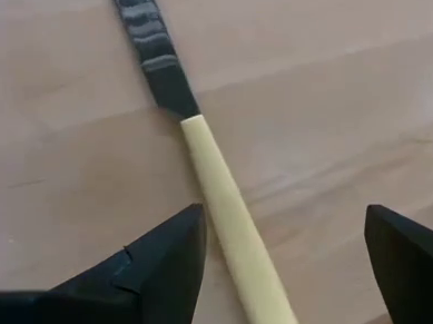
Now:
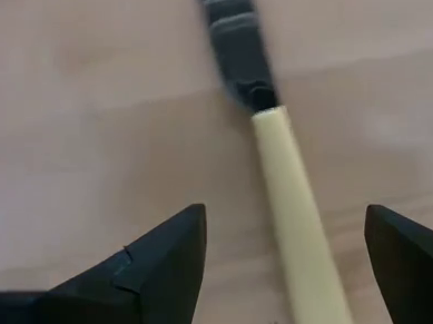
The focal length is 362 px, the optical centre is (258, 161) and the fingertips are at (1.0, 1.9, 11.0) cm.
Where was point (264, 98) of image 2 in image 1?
[187, 108]
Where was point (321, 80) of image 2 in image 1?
[226, 93]
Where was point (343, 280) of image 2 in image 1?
[266, 247]
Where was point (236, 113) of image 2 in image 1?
[166, 120]
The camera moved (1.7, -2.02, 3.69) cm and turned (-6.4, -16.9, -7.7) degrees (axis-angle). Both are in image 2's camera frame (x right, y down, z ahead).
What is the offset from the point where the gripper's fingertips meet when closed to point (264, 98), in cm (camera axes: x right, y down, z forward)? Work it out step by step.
Same point in image 1: (187, 108)
Lens distortion: small
With the camera's turn undone = (187, 108) rotated by (6.4, 16.9, 7.7) degrees = (305, 64)
Shift in x = 305 − 264 = 41 px
Pixels from centre = 305 − 258 = 47 px
Depth = (focal length × move right − pixels from centre × move ahead) / shift = (362 × 1.7 − 47 × 3.69) / 41 = (615.4 − 173.43) / 41 = 441.97 / 41 = 10.8 cm
Right of the camera = (x − centre x) × depth / focal length = (264 − 258) × 10.8 / 362 = 0.2 cm
Down from the camera = (y − centre y) × depth / focal length = (98 − 161) × 10.8 / 362 = -1.9 cm
Offset = (right, down, depth) − fingertips = (0.2, -1.9, 10.8) − (1.0, 1.9, 11.0) = (-0.8, -3.8, -0.2) cm
Is that point where the fingertips would close? no
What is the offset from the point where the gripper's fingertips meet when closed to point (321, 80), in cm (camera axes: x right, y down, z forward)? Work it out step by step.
Same point in image 1: (226, 93)
Lens distortion: small
With the camera's turn undone = (226, 93) rotated by (6.4, 16.9, 7.7) degrees = (347, 51)
Shift in y = 51 − 80 = -29 px
Pixels from centre = 51 − 161 = -110 px
Depth = (focal length × move down − pixels from centre × move ahead) / shift = (362 × (-2.02) − (-110) × 3.69) / (-29) = (-731.24 − (-405.9)) / (-29) = -325.34 / (-29) = 11.2 cm
Right of the camera = (x − centre x) × depth / focal length = (321 − 258) × 11.2 / 362 = 1.9 cm
Down from the camera = (y − centre y) × depth / focal length = (80 − 161) × 11.2 / 362 = -2.5 cm
Offset = (right, down, depth) − fingertips = (1.9, -2.5, 11.2) − (1.0, 1.9, 11.0) = (0.9, -4.4, 0.2) cm
Is that point where the fingertips would close? no
